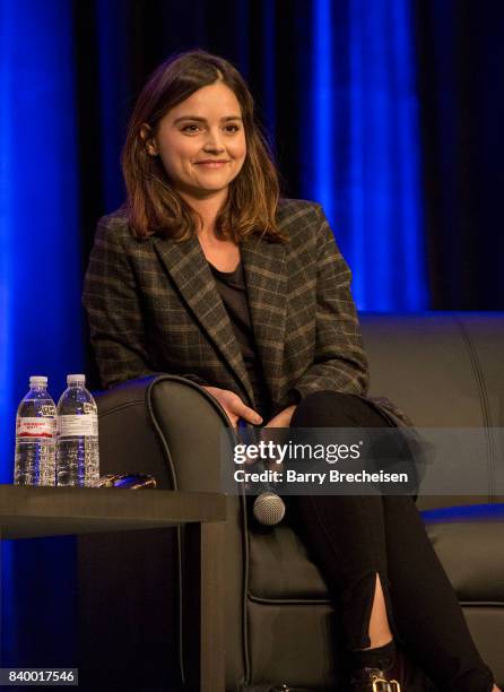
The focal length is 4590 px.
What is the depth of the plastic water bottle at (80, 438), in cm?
747.1
